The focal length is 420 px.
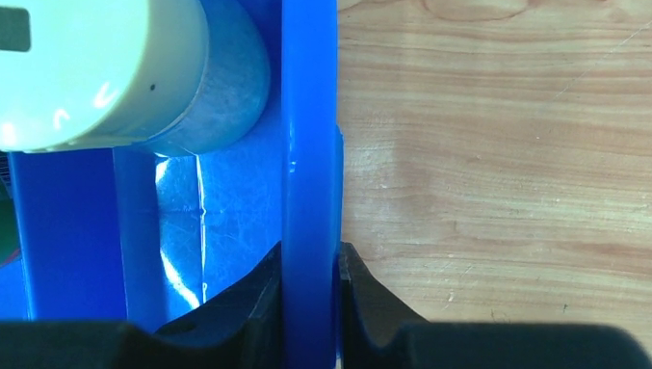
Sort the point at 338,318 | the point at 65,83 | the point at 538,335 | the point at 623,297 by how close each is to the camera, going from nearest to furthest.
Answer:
the point at 538,335 < the point at 65,83 < the point at 338,318 < the point at 623,297

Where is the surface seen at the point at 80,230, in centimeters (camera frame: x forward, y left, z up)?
(16.4, 9.8, -1.8)

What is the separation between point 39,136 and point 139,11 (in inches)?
1.11

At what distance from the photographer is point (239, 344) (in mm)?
69

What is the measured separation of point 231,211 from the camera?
0.188 m

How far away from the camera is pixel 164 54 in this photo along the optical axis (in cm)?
8.0

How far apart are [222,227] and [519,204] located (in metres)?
0.135

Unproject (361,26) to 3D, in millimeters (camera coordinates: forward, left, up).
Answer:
(174, -15, 66)

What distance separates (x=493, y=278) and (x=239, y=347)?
0.155 m

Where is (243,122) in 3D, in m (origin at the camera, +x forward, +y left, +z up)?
(0.163, 0.032, 0.024)

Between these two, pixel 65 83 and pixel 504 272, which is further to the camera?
pixel 504 272

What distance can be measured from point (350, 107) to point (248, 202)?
0.202ft

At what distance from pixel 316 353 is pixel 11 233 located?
0.418 feet

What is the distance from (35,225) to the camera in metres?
0.149

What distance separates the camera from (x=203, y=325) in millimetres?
76

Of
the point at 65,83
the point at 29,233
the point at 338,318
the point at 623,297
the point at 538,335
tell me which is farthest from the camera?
the point at 623,297

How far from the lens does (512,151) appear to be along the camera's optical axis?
18.3 centimetres

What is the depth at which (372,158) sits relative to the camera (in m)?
0.183

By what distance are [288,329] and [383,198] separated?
3.49 inches

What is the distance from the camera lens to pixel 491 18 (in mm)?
174

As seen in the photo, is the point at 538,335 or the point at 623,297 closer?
the point at 538,335

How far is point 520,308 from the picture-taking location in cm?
19.4

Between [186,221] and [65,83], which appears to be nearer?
[65,83]
